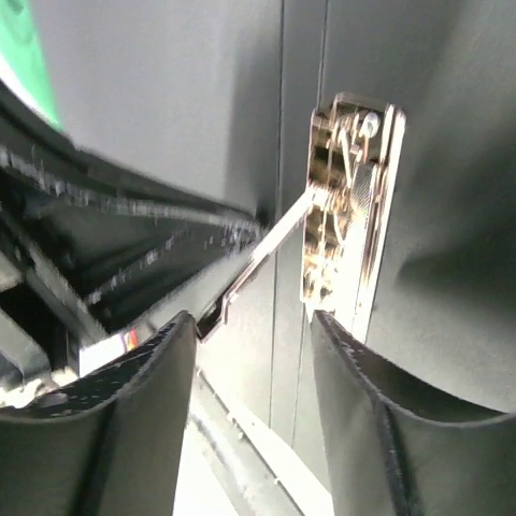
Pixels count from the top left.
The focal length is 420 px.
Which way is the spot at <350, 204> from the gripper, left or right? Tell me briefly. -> Hmm, right.
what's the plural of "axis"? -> Axes
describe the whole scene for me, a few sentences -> Two dark fingers come in from the bottom edge, and a black jaw-like tool reaches in from the left. Between them is a narrow metal part with fine shiny pieces inside, lying on a grey surface with thin dark seams. There is a patch of green at the top left and some bright clutter at the lower left.
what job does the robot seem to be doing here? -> It seems to be handling a small metal mechanism, though the exact task isn't clear.
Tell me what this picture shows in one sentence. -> A wrist-camera view of dark gripper fingers near a shiny rectangular metal part on a grey surface, with a thin metal strip angled off it.
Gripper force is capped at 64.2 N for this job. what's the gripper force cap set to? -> The gripper force is capped at 64.2 N.
